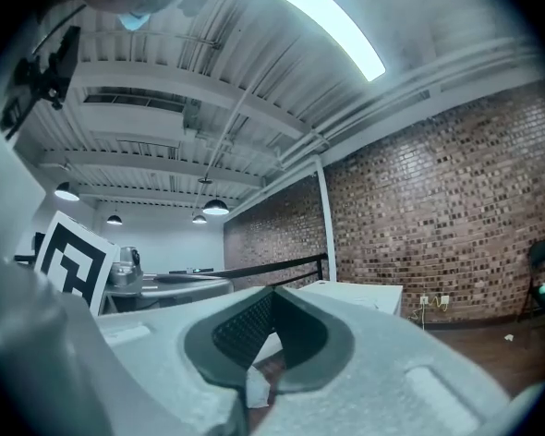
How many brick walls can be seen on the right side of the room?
One
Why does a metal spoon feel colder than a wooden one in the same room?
Metal conducts heat away from your hand faster than wood does, so it feels colder even at the same temperature.
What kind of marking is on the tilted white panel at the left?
It has a bold black-and-white square marker pattern, like a printed fiducial tag.
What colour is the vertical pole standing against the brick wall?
The pole is white.
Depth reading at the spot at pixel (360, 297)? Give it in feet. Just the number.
2.6
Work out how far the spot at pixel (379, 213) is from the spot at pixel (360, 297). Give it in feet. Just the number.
3.7
